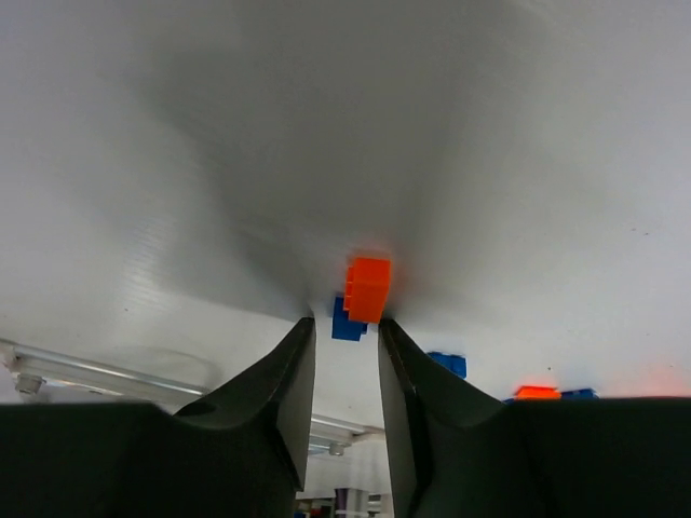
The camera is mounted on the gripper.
Question: Nearer to camera: the surface at column 37, row 316, or the surface at column 395, row 203?
Answer: The surface at column 395, row 203

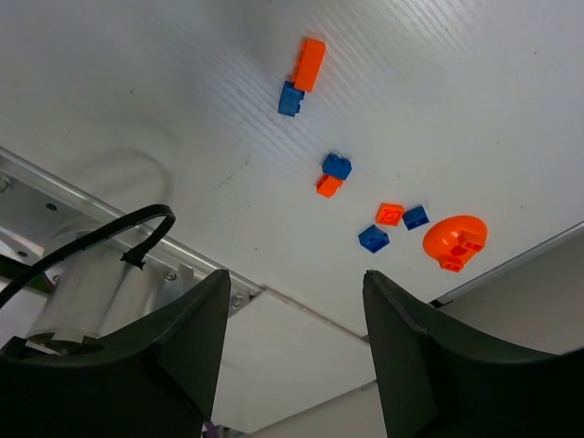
Question: Nearer to camera: the surface at column 147, row 158, or the surface at column 553, row 225?
Answer: The surface at column 147, row 158

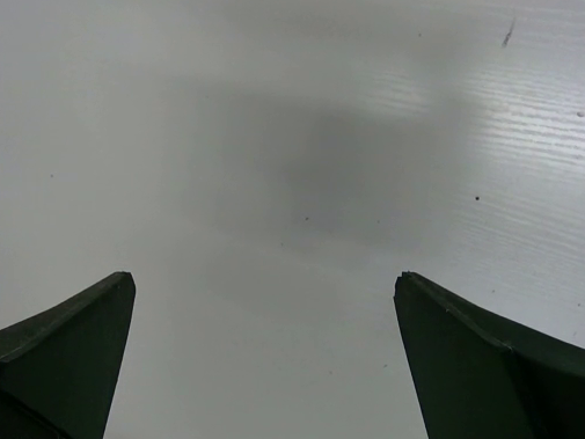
Question: Nearer to camera: the surface at column 257, row 243, or the surface at column 465, row 373?
Answer: The surface at column 465, row 373

